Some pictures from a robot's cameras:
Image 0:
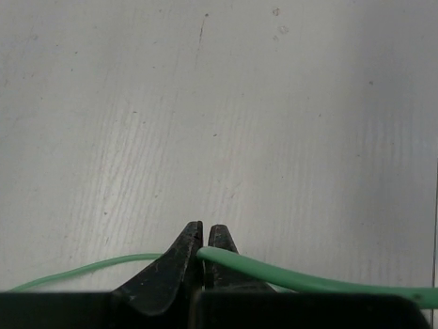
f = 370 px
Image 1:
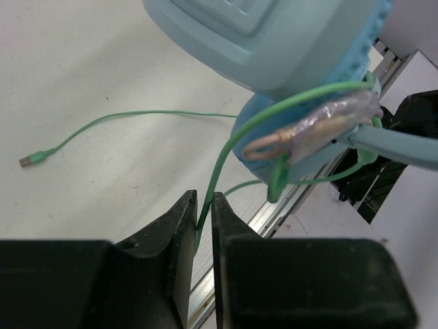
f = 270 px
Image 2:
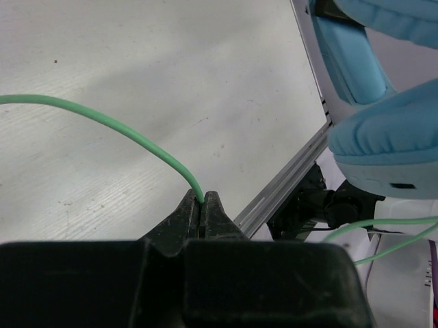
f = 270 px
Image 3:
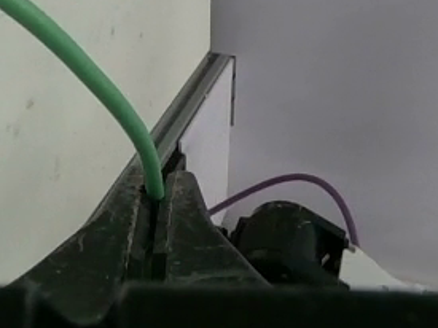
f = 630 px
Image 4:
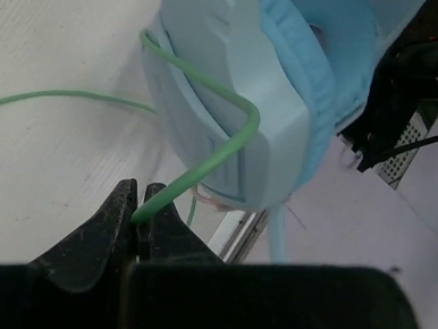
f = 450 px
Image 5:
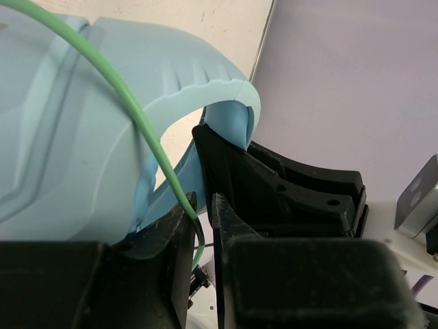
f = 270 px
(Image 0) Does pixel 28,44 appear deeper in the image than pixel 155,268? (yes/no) Yes
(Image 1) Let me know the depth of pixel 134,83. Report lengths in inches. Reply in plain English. About 16.3 inches.
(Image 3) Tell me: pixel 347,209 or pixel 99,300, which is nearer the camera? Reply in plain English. Pixel 99,300, it seems.
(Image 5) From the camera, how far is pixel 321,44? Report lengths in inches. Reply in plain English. The camera is 21.6 inches from pixel 321,44.
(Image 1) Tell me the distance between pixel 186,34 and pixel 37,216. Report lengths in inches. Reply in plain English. About 13.4 inches, straight-line.
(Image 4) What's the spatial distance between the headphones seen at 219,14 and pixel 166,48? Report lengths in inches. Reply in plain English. 1.3 inches
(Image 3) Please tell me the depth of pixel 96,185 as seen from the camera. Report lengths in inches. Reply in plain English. I'd say 15.6 inches.
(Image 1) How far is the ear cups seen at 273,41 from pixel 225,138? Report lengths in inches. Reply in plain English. Straight line: 13.6 inches.
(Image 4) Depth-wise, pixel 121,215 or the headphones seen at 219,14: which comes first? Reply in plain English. It looks like pixel 121,215 is nearer.
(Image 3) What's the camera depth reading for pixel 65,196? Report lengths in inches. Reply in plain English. About 14.0 inches from the camera.
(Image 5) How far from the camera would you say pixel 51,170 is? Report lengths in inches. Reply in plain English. It's about 2.8 inches away.
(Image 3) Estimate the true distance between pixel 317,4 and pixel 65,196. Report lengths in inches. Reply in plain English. The distance is about 15.6 inches.
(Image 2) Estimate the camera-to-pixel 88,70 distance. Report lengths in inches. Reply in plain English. I'd say 11.0 inches.
